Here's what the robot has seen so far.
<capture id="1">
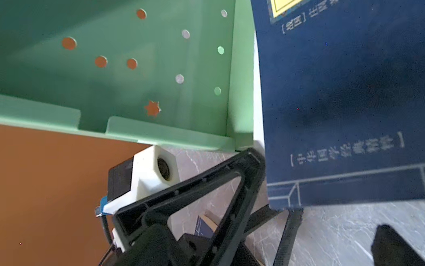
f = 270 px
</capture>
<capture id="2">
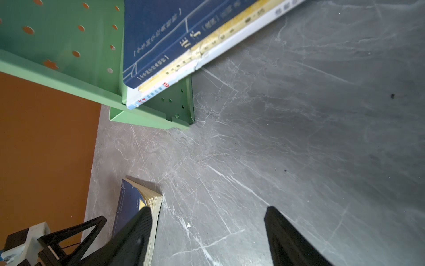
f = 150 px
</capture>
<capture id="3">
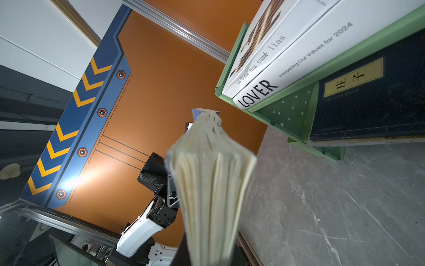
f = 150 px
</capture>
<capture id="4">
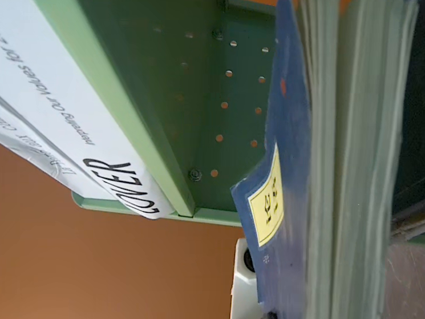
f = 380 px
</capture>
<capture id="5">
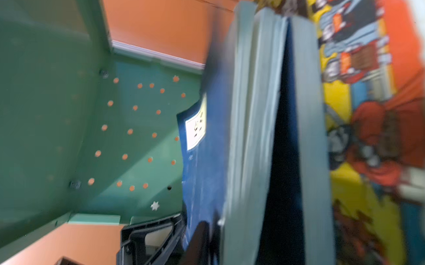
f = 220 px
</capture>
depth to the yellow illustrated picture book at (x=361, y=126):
6.9 cm
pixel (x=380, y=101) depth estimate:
6.3 cm
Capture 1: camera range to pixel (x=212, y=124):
18.8 cm
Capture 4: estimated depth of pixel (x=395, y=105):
7.5 cm
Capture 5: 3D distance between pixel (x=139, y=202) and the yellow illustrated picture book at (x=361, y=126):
26.8 cm
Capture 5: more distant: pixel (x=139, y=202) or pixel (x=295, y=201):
pixel (x=139, y=202)
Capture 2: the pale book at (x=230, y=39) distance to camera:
8.3 cm
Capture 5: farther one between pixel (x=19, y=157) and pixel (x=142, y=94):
pixel (x=142, y=94)
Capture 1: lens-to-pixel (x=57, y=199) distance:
56.7 cm
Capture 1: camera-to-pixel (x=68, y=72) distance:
14.3 cm
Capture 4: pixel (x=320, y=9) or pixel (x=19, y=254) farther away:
pixel (x=19, y=254)
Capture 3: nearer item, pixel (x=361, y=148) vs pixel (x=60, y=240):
pixel (x=361, y=148)
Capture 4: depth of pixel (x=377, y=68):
7.4 cm
